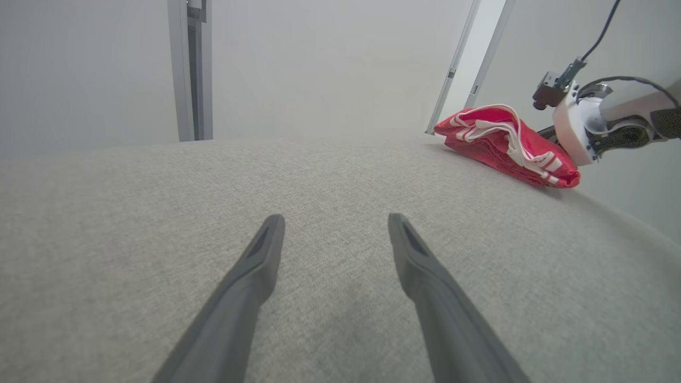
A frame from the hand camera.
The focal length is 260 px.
> Estimate the distance between the camera and the garment @ (505, 147). Give it in cm. Answer in JSON.
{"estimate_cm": 35.8}
> I wonder if the spot at pixel (46, 281) is further away from the camera than the spot at pixel (235, 110). Answer in JSON.
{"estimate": false}
> Tell me the distance between the spot at pixel (274, 128) and the garment @ (505, 147). Give it in cm. Answer in JSON.
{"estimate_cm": 48.8}
> I'd like the distance from the camera to the spot at pixel (274, 128). Give it in cm. Answer in JSON.
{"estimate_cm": 64.4}
> Which of these is closer to the viewer: the spot at pixel (208, 99) or the spot at pixel (152, 299)? Answer in JSON.
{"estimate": "spot at pixel (152, 299)"}
> So which is further, the spot at pixel (200, 199) or the spot at pixel (417, 46)? Answer in JSON.
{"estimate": "spot at pixel (417, 46)"}
